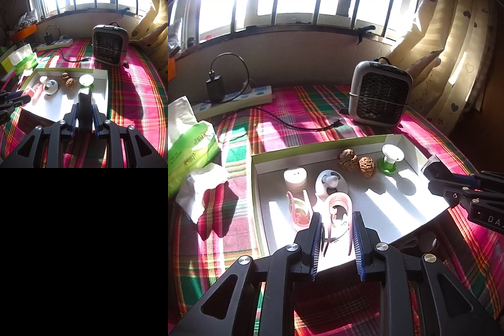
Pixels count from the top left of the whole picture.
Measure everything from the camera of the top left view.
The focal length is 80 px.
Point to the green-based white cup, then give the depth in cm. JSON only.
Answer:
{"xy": [86, 80], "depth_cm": 18.4}

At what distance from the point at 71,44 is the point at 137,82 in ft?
1.296

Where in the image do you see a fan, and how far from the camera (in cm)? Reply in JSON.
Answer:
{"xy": [110, 45], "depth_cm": 20.6}

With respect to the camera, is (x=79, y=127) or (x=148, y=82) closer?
(x=79, y=127)

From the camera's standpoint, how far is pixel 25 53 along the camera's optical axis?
0.291 m

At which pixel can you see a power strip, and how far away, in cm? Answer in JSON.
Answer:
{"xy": [55, 44], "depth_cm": 41.1}

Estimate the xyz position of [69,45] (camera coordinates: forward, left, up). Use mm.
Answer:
(412, 83, 219)

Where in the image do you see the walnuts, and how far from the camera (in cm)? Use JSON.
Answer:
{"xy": [71, 84], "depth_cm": 19.6}

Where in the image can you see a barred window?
[84, 5]

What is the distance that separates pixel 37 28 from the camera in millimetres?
490

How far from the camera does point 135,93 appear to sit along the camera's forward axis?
185 mm

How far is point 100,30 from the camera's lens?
7.57 inches

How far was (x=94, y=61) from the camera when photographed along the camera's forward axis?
282 mm

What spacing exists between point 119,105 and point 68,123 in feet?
0.443

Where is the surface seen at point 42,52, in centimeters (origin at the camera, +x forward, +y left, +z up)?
(42.2, 25.8, 19.6)

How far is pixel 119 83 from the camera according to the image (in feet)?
0.687

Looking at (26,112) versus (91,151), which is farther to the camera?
(26,112)

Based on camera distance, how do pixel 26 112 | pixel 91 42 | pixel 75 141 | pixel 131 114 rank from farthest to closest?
pixel 91 42 > pixel 26 112 > pixel 131 114 > pixel 75 141

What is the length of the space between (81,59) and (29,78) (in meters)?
0.210

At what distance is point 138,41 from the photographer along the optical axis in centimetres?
32.3

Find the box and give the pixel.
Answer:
(106, 82)

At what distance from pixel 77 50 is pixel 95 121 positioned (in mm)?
352

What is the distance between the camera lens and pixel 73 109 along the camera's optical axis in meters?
0.101
